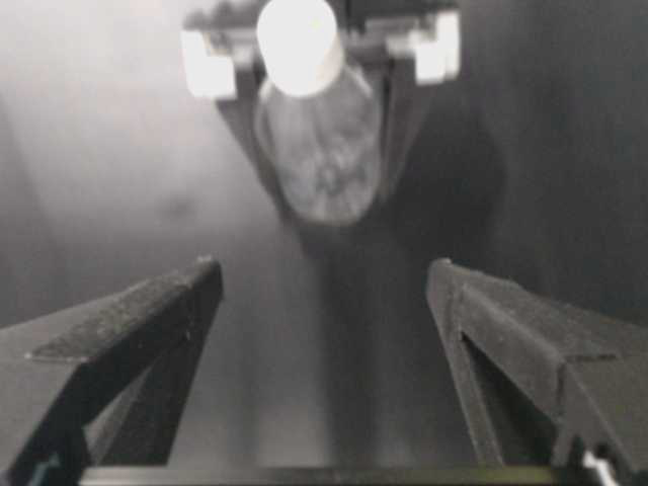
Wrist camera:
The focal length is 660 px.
From where this photo was taken, how far away is the bottle seen at x=324, y=152 in centimetres?
32.4

Say whether the cap seen at x=296, y=43 is located less than 60 centimetres from the camera that shot this.
Yes

How much distance separates the camera from point x=56, y=157 in centimetres?
47.1

